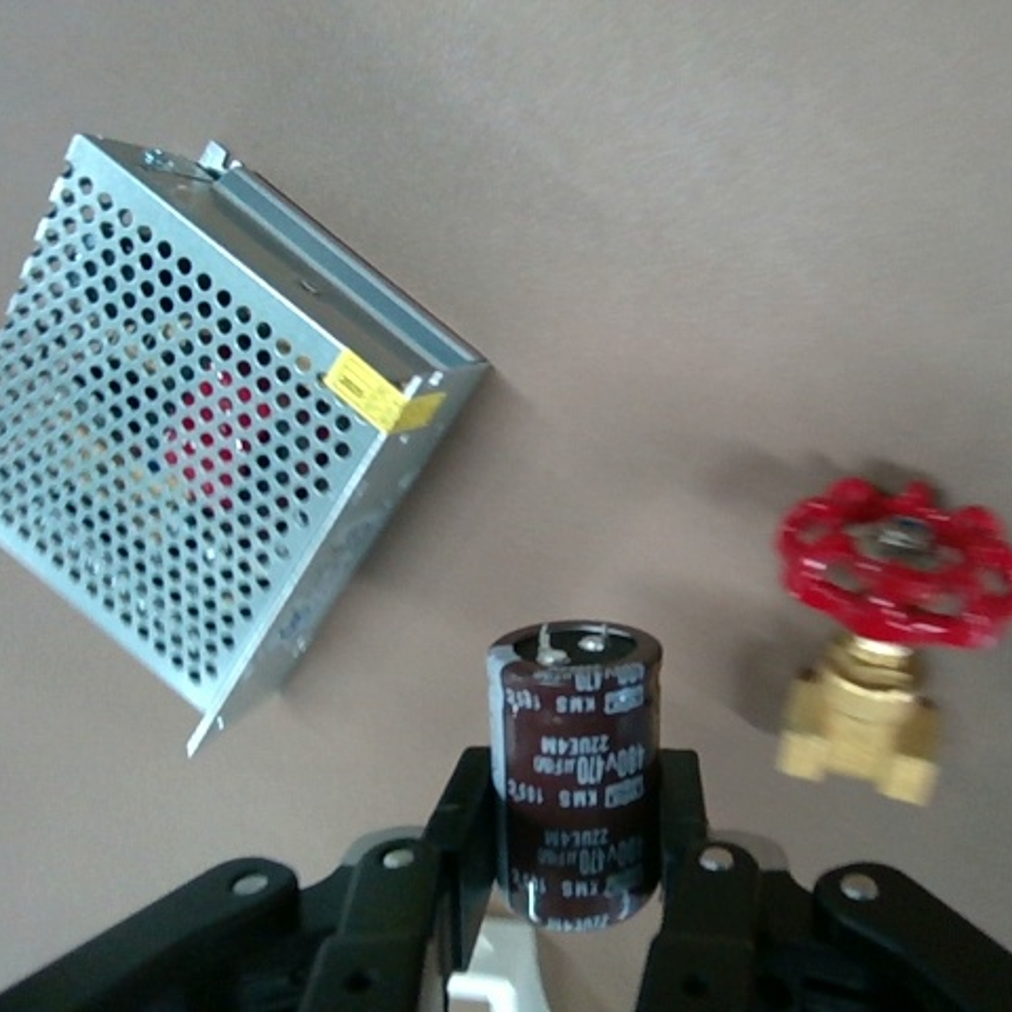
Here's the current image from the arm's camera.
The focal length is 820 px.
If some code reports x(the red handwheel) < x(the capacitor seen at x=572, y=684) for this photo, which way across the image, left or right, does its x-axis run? left
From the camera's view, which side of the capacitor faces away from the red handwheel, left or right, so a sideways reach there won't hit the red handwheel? left
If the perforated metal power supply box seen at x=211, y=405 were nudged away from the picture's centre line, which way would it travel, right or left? left
